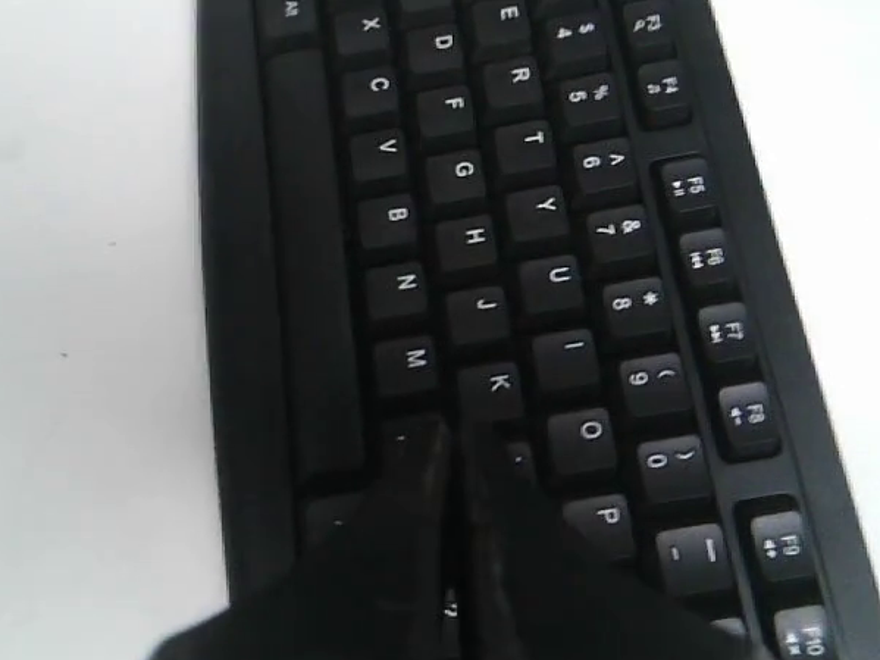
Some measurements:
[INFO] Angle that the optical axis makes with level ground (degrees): 76
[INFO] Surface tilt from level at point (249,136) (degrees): 6
